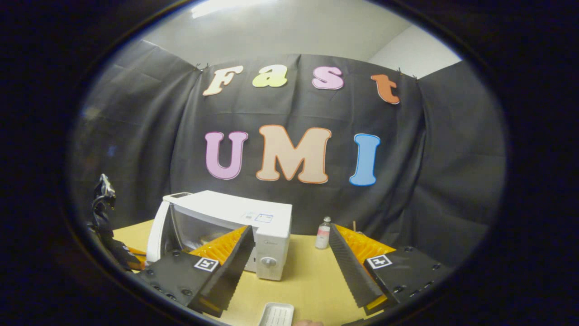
Operator: please estimate depth for the microwave oven at <267, 222>
In mm, please. Leave out the unit.
Robot: 386
Operator: Determine whether the small bottle at <322, 233> is located at a distance greater than 1000 millimetres from the camera. (yes/no)
Robot: No.
Operator: Please tell me the depth of pixel <344, 254> as seen from the camera. In mm, please. Leave out the unit.
Robot: 91
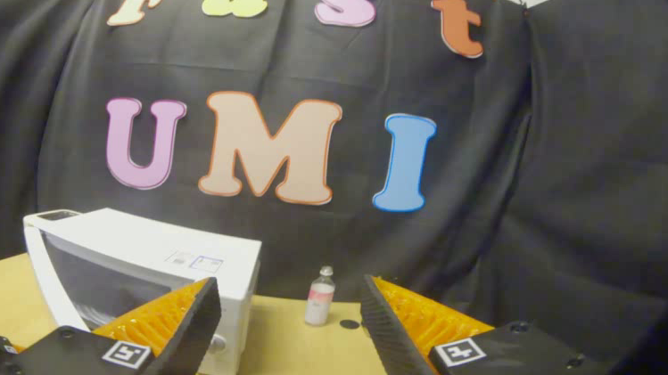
Operator: please estimate depth for the microwave at <148, 280>
In mm, please. Leave out the unit.
Robot: 354
Operator: Determine whether pixel <334, 210> is located at a distance greater than 300 millimetres from the camera. (yes/no)
Robot: Yes.
Operator: Please tell me the depth of pixel <493, 247> as seen from the camera. In mm, please. Leave out the unit.
Robot: 827
